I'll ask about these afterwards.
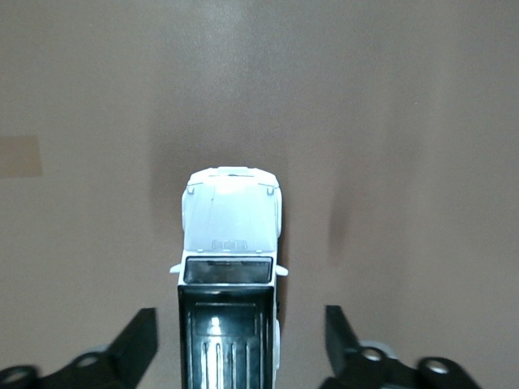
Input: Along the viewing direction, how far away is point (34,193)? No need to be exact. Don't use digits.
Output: Eighteen centimetres
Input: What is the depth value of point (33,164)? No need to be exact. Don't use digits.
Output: Eighteen centimetres
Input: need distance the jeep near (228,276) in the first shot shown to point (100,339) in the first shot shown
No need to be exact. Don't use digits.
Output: Eleven centimetres
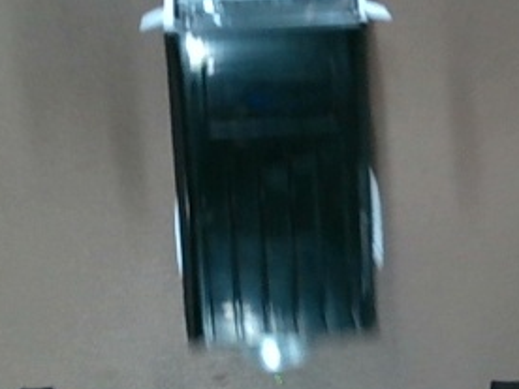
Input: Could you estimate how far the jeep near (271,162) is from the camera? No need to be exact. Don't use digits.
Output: Seventeen centimetres
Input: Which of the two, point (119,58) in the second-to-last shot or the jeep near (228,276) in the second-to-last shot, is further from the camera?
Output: Point (119,58) in the second-to-last shot
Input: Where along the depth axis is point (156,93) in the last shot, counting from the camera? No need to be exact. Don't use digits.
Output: Twenty centimetres
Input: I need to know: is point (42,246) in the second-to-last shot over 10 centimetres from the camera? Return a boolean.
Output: True
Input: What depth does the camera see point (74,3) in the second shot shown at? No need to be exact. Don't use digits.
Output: Twenty centimetres
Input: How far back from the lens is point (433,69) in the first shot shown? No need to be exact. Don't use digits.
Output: Seventeen centimetres
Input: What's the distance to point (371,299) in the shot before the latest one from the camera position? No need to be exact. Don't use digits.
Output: Nineteen centimetres
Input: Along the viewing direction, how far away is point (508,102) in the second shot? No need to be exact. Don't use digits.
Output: Twenty centimetres
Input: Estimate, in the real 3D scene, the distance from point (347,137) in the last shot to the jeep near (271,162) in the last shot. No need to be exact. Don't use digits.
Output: Two centimetres
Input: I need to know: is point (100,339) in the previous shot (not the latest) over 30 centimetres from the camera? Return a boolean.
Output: False
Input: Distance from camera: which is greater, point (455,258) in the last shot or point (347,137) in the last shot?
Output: Point (455,258) in the last shot
